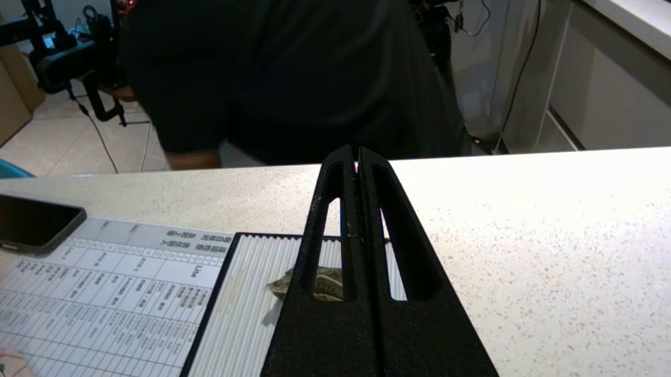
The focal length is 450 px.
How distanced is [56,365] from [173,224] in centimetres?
19.8

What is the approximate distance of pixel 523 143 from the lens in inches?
68.29

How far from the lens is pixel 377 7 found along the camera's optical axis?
0.63 metres

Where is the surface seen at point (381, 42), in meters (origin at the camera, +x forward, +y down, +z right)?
(0.636, -0.208, 0.065)

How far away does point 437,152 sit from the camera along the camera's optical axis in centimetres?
78.9

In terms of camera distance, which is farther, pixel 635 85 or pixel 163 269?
pixel 635 85

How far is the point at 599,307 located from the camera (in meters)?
0.42

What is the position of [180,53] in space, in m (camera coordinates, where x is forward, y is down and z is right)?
(0.579, -0.178, -0.205)

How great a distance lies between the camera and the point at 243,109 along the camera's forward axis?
0.67m

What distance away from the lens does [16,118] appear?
7.425 feet

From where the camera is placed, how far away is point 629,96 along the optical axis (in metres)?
1.06

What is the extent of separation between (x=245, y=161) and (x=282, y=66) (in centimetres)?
22.3

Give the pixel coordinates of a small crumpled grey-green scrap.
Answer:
(319,285)

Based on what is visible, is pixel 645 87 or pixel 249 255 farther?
pixel 645 87

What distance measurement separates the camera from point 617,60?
109.6 cm

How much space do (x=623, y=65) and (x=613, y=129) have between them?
0.16 metres

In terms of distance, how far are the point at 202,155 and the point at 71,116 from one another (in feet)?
6.92

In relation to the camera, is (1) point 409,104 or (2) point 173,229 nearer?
(2) point 173,229
